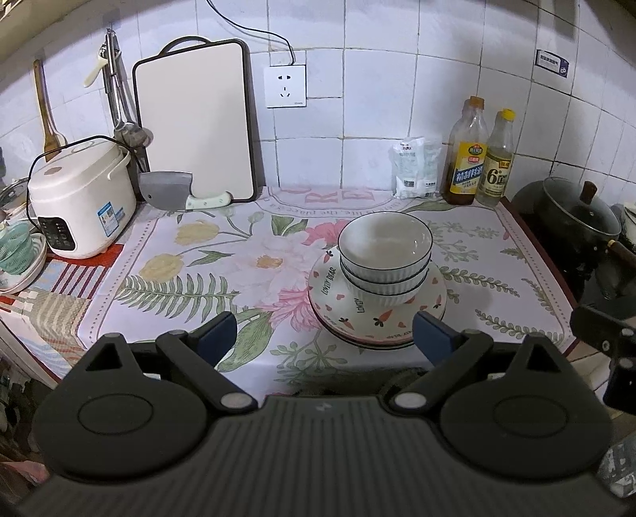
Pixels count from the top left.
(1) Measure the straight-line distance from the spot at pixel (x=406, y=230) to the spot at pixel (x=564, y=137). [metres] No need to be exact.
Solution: About 0.67 meters
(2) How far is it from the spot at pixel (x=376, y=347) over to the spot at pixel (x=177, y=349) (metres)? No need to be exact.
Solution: About 0.32 meters
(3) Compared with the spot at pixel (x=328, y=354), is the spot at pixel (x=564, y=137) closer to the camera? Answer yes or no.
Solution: No
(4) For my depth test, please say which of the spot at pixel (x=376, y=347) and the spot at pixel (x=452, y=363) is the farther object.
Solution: The spot at pixel (x=376, y=347)
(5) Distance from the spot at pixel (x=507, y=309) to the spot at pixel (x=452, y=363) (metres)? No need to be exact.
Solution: About 0.46 meters
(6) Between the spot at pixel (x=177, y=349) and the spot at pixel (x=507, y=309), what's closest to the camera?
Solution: The spot at pixel (x=177, y=349)
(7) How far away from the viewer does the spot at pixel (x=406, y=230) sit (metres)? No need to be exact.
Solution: About 0.38 meters
